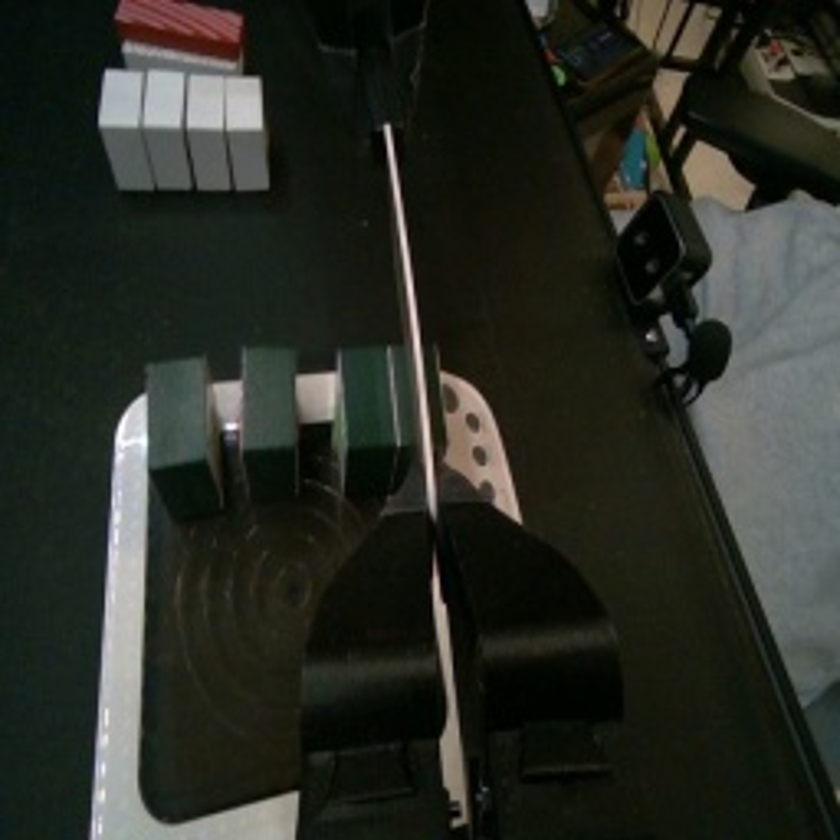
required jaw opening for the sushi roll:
2.0 centimeters.
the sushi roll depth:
19.7 centimeters.
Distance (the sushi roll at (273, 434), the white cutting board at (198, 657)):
7.1 centimeters.
